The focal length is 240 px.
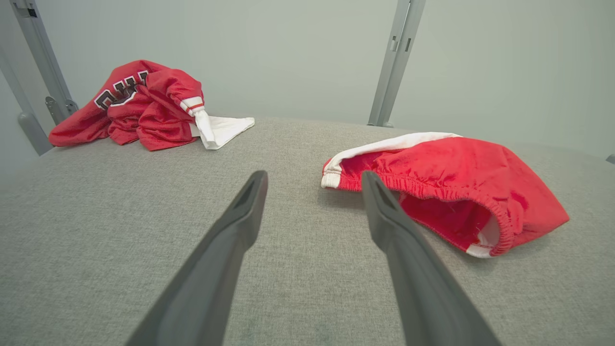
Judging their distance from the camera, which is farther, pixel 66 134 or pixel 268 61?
pixel 268 61

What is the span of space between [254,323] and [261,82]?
66.6cm

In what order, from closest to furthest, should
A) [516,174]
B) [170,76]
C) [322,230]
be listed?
[322,230]
[516,174]
[170,76]

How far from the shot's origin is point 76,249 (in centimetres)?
18.5

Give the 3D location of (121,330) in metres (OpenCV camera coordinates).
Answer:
(-0.123, 0.109, 0.146)

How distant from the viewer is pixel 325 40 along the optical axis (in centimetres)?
64.6

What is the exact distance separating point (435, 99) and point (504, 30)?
24.9 centimetres

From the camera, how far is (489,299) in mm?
183

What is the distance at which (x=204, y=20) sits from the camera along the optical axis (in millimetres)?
614

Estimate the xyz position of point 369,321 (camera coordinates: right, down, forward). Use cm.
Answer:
(4.4, 11.2, 16.5)

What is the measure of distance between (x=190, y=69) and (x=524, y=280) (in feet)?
2.692

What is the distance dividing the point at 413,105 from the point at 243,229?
2.643 feet

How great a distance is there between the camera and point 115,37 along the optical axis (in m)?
0.627

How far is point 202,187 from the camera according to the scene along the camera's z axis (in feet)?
0.830

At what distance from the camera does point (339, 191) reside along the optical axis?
264 mm

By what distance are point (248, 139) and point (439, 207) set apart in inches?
10.26

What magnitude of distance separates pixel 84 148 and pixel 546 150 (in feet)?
2.597

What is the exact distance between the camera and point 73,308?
0.152 m

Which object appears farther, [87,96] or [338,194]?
[87,96]

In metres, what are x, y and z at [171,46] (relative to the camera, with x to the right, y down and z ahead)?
(-0.385, -0.333, 0.647)

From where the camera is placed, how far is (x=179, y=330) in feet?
0.167

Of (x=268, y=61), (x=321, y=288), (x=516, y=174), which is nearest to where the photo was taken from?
(x=321, y=288)

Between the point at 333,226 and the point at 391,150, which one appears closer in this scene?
the point at 333,226
